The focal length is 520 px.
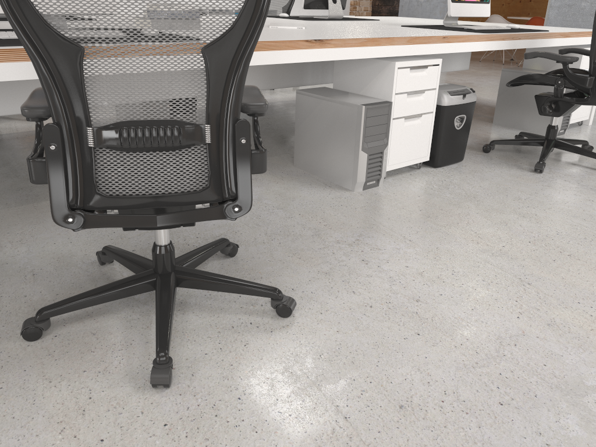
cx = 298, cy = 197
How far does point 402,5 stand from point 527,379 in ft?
26.5

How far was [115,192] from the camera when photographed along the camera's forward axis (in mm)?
1237

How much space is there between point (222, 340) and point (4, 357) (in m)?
0.59

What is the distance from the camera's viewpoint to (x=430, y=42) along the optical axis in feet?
9.00

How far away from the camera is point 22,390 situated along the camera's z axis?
4.24 ft

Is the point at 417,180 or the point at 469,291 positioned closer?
the point at 469,291

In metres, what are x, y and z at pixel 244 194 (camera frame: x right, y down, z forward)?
(-0.13, -0.01, 1.30)

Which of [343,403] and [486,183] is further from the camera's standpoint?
[486,183]

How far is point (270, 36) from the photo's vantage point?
2.31 metres

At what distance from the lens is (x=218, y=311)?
1.64 meters

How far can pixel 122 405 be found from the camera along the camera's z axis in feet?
4.12

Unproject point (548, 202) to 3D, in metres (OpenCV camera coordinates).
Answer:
(1.28, 0.03, 2.64)

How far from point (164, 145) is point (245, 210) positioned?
25cm

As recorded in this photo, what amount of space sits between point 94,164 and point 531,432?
1209 millimetres

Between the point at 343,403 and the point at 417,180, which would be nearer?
the point at 343,403

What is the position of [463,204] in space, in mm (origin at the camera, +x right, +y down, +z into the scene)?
(830, 33, 2585)

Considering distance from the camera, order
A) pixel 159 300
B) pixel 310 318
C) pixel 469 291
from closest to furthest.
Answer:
pixel 159 300 → pixel 310 318 → pixel 469 291

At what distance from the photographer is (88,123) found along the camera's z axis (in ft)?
3.92

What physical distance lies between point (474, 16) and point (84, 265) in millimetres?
3094

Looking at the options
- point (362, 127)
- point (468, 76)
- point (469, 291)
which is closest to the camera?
point (469, 291)

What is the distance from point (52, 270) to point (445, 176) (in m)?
2.11

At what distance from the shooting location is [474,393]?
1334 mm

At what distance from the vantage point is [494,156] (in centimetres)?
340
